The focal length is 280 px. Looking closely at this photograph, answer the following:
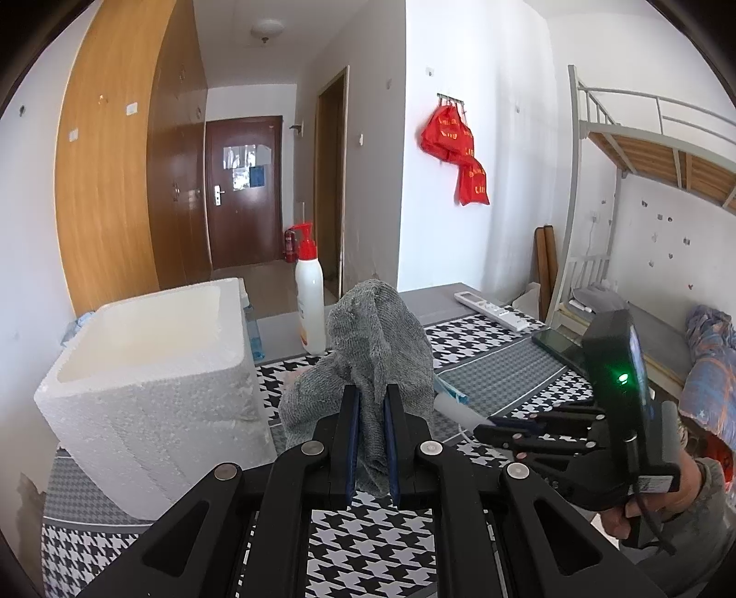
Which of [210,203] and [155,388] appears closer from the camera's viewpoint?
[155,388]

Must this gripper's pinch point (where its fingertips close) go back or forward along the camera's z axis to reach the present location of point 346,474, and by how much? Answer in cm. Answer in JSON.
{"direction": "back", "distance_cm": 5.9}

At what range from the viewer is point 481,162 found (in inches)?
58.23

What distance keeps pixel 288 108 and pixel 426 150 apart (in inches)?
112.35

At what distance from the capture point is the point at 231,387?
146 mm

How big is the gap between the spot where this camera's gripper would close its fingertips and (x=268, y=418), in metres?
0.232

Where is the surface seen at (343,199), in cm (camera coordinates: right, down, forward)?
(-20.4, -92.8, 202.9)

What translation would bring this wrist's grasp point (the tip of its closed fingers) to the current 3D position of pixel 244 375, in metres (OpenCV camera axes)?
(-0.072, -0.003, 0.020)

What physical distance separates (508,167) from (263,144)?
9.784 ft

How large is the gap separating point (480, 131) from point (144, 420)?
1.946 m

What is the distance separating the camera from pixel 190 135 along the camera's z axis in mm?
1752

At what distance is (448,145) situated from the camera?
1216 mm

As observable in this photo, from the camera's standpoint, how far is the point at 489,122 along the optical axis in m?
1.372

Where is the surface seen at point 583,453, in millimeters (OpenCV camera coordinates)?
(140, 87, 131)

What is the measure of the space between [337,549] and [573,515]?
0.683ft

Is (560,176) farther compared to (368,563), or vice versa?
(560,176)

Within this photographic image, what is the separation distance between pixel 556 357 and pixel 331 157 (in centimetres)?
271.2

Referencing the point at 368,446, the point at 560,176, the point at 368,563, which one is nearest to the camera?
the point at 368,446

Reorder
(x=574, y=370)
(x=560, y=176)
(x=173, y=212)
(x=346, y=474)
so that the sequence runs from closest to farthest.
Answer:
(x=346, y=474) < (x=574, y=370) < (x=173, y=212) < (x=560, y=176)

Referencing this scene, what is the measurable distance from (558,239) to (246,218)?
3.597 m

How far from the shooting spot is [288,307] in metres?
2.373

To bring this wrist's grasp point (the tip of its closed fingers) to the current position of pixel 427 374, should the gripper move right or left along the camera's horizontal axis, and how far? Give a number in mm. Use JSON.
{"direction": "right", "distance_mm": 29}

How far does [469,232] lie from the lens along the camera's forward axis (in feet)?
5.469

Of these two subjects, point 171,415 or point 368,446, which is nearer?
point 368,446

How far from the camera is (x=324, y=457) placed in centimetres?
7.5

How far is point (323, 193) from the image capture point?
2.597 metres

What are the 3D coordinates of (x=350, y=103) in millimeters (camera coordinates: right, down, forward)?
(-144, -1588, 1627)
